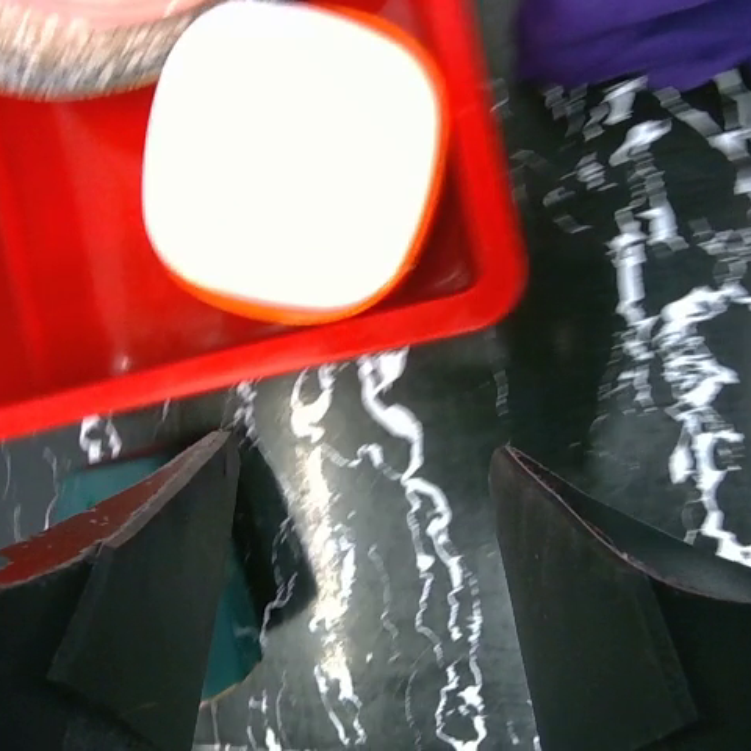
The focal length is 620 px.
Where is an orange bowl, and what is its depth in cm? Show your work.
Pixel: (288, 157)
Edges: (145, 135), (437, 193)
Span in pixels = √((437 − 145)² + (193 − 135)²) = 298 px
Real span ≈ 10.9 cm
Distance from the camera = focal length × real span / span in pixels = 620 × 10.9 / 298 = 22.7 cm
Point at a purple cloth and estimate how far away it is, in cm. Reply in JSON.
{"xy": [670, 39], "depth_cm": 22.9}
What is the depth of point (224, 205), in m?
0.230
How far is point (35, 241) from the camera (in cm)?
34.5
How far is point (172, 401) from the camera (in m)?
0.331
